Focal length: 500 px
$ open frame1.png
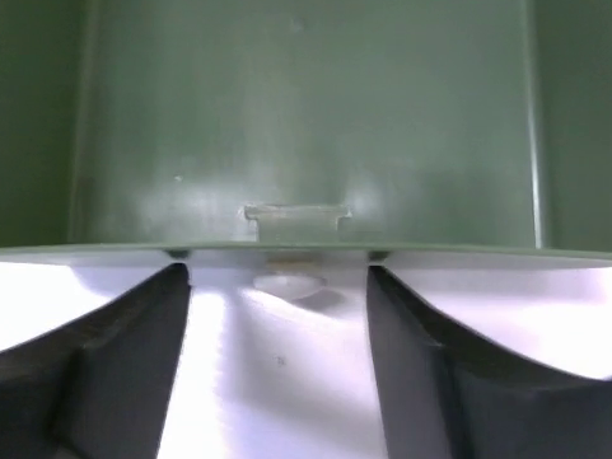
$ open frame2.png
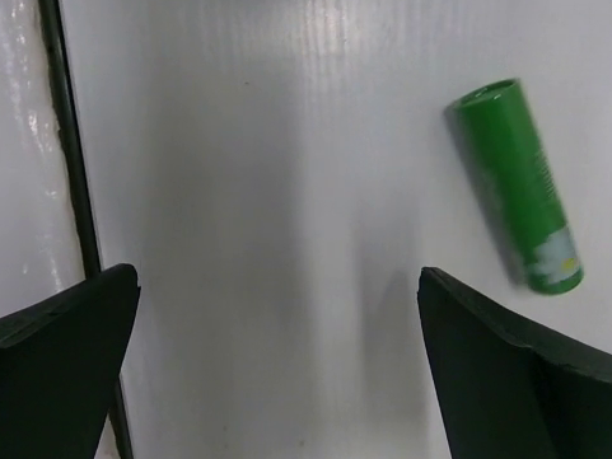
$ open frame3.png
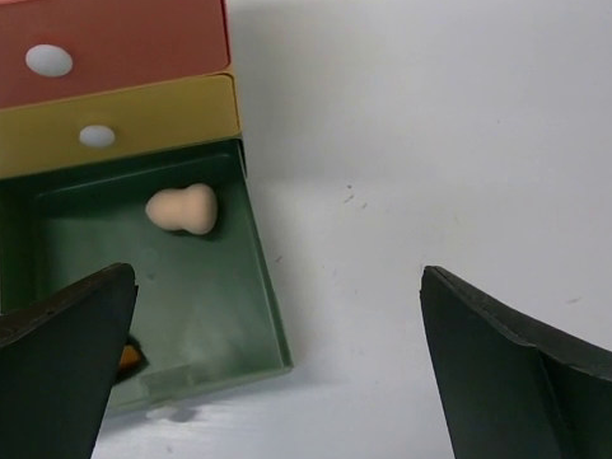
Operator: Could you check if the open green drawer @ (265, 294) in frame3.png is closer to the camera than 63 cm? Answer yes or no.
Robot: Yes.
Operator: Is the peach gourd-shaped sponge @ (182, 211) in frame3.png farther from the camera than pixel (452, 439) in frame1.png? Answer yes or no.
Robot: Yes.
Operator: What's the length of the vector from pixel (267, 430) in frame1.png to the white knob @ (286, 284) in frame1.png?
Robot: Around 5 cm.
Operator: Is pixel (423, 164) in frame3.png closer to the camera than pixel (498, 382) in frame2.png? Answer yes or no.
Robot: No.
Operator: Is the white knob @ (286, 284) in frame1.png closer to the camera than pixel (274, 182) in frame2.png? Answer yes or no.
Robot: No.
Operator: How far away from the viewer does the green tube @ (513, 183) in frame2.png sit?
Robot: Around 15 cm.
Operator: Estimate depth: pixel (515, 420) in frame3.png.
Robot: Around 9 cm.
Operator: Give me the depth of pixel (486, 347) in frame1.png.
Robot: Around 9 cm.
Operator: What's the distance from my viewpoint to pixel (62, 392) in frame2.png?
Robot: Around 10 cm.
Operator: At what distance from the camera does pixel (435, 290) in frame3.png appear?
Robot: Around 14 cm.
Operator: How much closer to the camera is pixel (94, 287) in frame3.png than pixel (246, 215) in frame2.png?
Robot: 4 cm.
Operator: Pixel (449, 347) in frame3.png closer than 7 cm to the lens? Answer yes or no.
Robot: No.
